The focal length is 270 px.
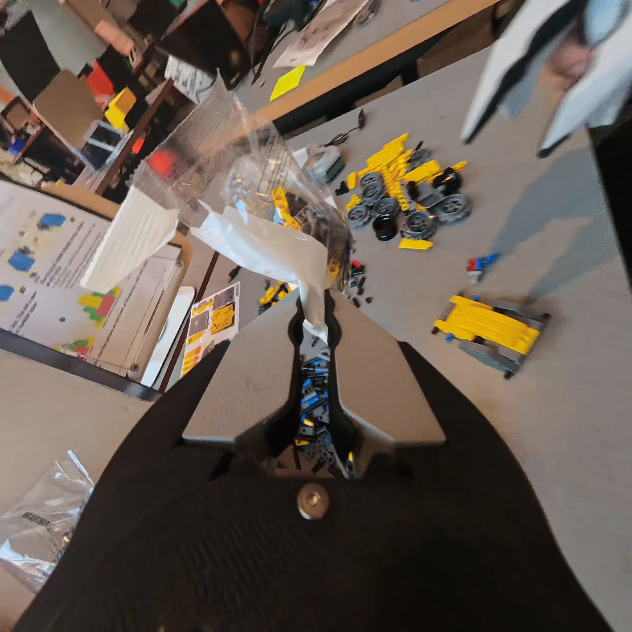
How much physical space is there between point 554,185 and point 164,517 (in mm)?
409

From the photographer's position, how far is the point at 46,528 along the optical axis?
27.5cm

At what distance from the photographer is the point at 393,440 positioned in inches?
2.52

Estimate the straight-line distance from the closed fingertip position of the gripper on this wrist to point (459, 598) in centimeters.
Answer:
12.8

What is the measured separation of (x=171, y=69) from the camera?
2522mm

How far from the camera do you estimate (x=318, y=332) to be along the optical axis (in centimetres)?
14.9

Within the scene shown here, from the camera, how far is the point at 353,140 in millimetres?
506

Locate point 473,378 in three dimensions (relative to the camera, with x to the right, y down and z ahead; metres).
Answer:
(0.147, 0.058, 0.247)

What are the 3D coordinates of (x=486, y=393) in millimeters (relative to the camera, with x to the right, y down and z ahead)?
(152, 69, 237)

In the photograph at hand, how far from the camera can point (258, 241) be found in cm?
12.4

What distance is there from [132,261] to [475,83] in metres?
0.553

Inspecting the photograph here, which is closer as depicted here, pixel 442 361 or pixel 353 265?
pixel 442 361

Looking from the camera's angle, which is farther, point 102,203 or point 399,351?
point 102,203

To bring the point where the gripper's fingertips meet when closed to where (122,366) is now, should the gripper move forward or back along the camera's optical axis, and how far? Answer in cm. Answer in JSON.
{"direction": "forward", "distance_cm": 24.8}

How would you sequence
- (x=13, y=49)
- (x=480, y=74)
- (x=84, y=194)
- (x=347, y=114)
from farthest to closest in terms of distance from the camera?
(x=13, y=49) → (x=347, y=114) → (x=84, y=194) → (x=480, y=74)

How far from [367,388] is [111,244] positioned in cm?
10.4

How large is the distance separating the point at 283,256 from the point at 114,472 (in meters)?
0.097

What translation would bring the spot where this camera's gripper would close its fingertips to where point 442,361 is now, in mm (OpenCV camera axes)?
(127, 61, 113)

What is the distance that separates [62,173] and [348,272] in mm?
5739

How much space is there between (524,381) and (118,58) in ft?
16.306

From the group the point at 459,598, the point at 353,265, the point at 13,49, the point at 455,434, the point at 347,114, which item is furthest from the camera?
the point at 13,49

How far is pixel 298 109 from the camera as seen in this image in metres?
0.589

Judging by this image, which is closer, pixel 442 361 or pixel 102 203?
pixel 442 361

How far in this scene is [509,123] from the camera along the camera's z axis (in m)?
0.346

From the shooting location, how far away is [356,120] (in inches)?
20.70

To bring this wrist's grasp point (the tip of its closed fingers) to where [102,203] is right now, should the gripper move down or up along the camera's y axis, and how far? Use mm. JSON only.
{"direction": "up", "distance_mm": 178}

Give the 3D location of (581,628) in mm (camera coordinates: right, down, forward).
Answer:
(39, 46, 39)
